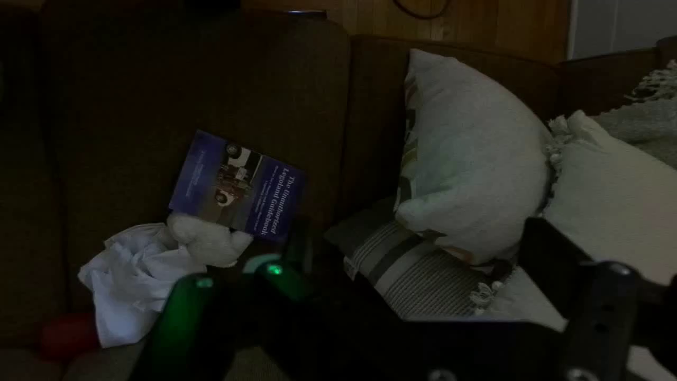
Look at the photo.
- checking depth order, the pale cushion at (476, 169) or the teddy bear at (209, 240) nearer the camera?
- the pale cushion
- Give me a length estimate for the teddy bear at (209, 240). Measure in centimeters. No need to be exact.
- 13 centimeters
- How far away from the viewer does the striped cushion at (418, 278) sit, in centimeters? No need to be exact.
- 72 centimeters
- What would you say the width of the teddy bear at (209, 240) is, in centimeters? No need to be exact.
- 8 centimeters
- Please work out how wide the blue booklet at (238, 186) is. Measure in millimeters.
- 152 millimeters
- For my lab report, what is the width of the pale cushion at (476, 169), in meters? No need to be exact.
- 0.24 meters
